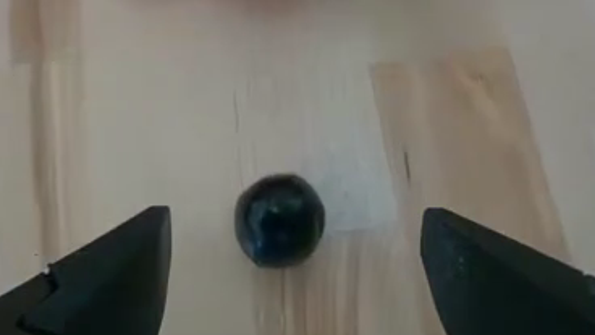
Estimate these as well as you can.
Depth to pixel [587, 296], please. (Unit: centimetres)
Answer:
~7.3 centimetres
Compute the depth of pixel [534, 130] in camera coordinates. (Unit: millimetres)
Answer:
~161 millimetres
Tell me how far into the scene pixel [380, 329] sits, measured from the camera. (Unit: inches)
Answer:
~5.7 inches
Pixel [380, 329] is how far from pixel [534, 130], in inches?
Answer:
~2.9 inches
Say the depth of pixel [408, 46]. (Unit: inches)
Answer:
~6.5 inches
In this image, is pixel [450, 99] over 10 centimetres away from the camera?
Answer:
yes
